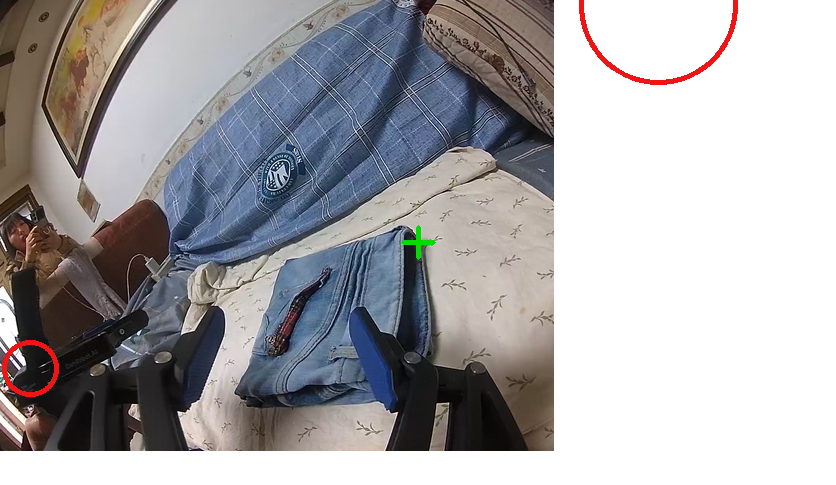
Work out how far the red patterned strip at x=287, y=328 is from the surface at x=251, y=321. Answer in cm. 20.1 centimeters.
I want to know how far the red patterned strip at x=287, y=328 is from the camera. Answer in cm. 24.3 centimeters.
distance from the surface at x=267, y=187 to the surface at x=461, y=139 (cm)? 48.2 centimeters.
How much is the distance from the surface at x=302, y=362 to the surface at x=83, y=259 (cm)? 106.3 centimeters.
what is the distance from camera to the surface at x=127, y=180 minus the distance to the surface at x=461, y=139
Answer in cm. 93.0 centimeters.
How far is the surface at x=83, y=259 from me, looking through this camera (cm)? 79.3 centimeters.
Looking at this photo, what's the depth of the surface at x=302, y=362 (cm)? 19.0 centimeters.
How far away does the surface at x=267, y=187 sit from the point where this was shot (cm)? 62.0 centimeters.
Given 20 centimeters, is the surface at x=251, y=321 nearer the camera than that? No.
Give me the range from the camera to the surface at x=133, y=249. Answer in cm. 104.8 centimeters.
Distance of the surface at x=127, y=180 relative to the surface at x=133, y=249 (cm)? 51.8 centimeters.
